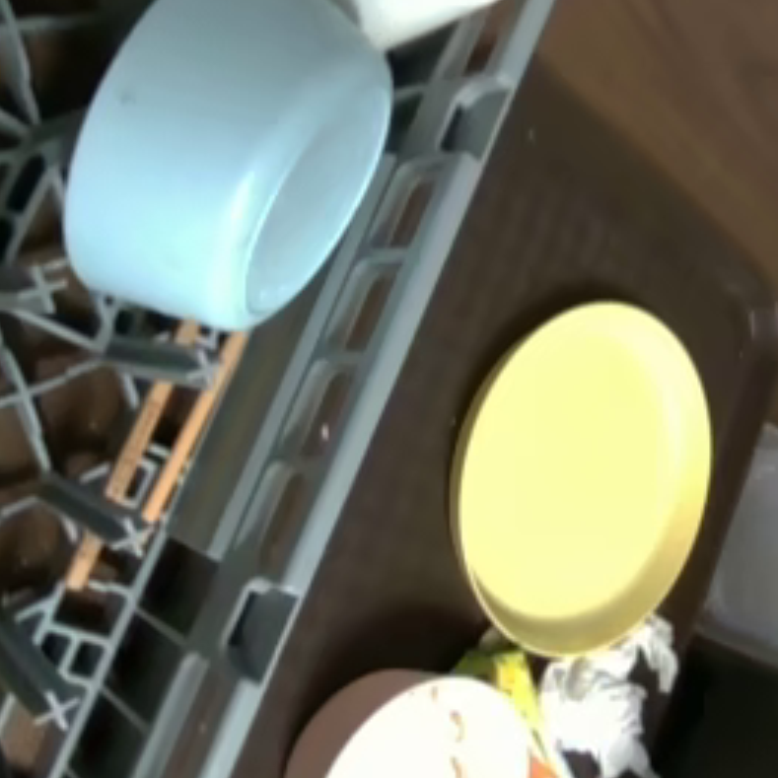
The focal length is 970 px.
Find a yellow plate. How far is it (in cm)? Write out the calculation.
Position in the image: (581, 462)
Endpoints: (546, 651), (615, 302)
Size in the image = sqrt((615 - 546)^2 + (651 - 302)^2) = 356 px
Real size: about 18.2 cm
Depth = focal length * real size / size in the image = 970 * 18.2 / 356 = 49.6 cm
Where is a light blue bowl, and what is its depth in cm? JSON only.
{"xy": [232, 134], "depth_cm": 25.0}
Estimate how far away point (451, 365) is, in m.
0.45
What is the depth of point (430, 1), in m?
0.32
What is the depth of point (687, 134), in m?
0.54
